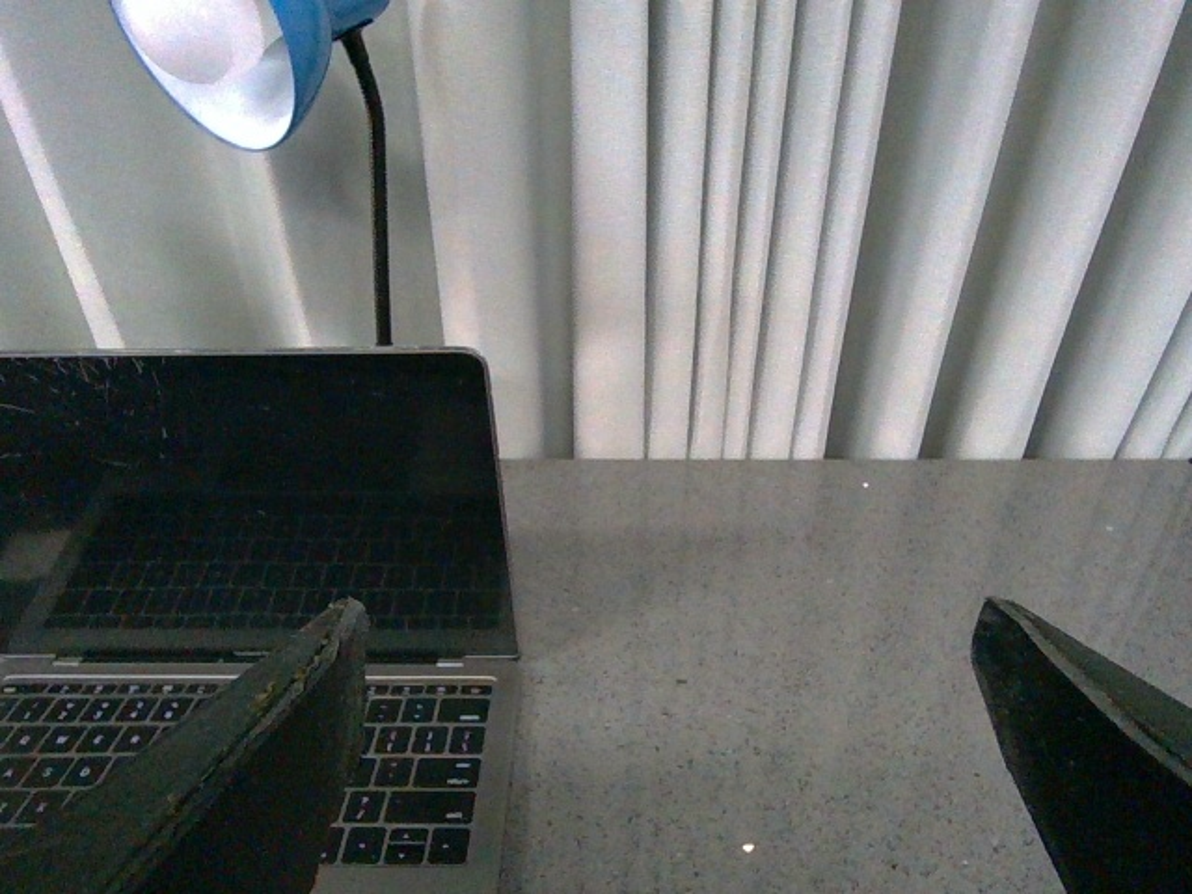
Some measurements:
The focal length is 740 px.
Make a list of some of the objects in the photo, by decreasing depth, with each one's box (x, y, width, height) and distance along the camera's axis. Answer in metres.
- white curtain: [0, 0, 1192, 458]; 0.507 m
- blue desk lamp: [112, 0, 279, 345]; 0.340 m
- silver laptop: [0, 350, 518, 542]; 0.312 m

